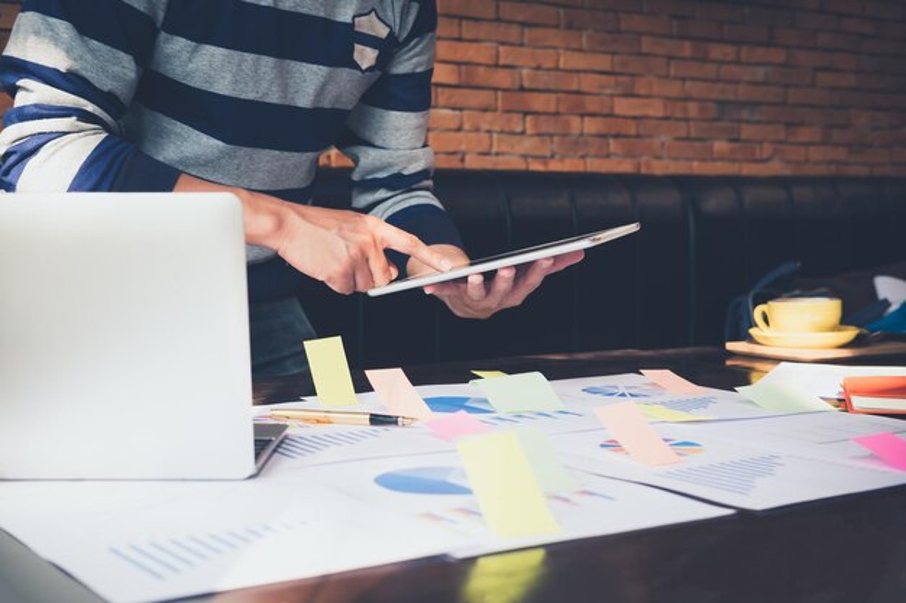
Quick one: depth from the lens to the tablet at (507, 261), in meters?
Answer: 1.371 m or so.
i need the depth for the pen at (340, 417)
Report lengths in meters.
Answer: Maybe 1.301 m.
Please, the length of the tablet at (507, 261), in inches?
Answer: around 9.9 in
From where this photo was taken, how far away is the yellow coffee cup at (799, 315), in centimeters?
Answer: 194.3 cm or so.
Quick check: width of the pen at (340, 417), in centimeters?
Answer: roughly 1.0 cm
